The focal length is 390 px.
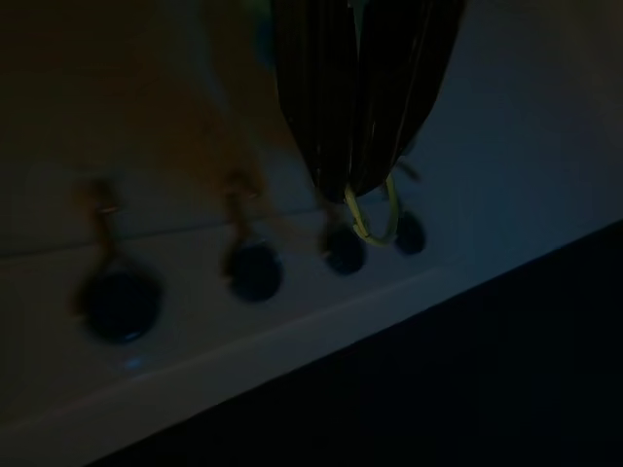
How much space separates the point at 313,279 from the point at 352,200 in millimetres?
40

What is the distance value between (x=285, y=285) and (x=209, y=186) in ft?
0.130

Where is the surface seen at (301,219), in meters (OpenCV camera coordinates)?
(-0.004, -0.007, 0.135)

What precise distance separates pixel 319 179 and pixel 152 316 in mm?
57

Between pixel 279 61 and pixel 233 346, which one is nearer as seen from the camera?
pixel 279 61

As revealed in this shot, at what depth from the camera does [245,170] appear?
0.409 feet

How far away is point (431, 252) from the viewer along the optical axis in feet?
0.573

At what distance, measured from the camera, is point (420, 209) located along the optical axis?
17.6 cm

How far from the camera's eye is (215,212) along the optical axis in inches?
4.61

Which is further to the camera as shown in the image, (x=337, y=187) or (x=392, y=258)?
(x=392, y=258)

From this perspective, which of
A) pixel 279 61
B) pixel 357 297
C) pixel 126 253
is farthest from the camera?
pixel 357 297

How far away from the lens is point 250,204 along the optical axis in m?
0.124

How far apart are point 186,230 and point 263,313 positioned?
35mm

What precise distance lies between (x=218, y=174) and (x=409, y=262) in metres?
0.088

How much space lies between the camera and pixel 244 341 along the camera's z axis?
0.379 ft

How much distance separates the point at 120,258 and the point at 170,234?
1.5 cm

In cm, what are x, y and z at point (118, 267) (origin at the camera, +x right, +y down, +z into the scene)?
(-5.1, 0.7, 10.0)

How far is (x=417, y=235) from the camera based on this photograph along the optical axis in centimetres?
17.0

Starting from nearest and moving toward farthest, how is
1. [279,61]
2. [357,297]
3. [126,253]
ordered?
[279,61], [126,253], [357,297]

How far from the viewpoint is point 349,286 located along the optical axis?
0.467 feet

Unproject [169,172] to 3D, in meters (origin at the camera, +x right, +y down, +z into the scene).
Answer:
(-0.041, -0.020, 0.111)

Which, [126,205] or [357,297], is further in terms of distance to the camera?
[357,297]

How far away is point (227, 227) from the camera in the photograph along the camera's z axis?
119 mm
